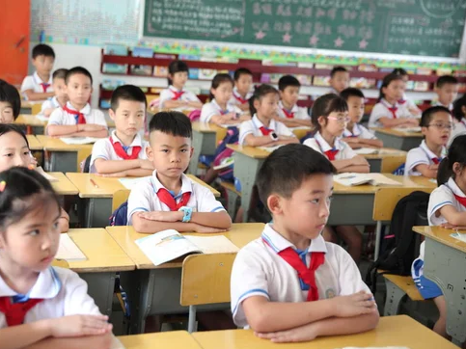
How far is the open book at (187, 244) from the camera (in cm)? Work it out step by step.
Edge pixels: (134, 241), (237, 250)
Real span ≈ 36.9 cm
Span in pixels = √((237 − 134)² + (250 − 241)²) = 103 px
Focal length ≈ 650 px
Distance = focal length × real span ÷ span in pixels = 650 × 36.9 ÷ 103 = 232.9 cm
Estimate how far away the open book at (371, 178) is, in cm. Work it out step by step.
Edge pixels: (334, 181), (397, 181)
Real span ≈ 35.8 cm
Span in pixels = 397 − 334 = 63 px
Distance = focal length × real span ÷ span in pixels = 650 × 35.8 ÷ 63 = 369.4 cm
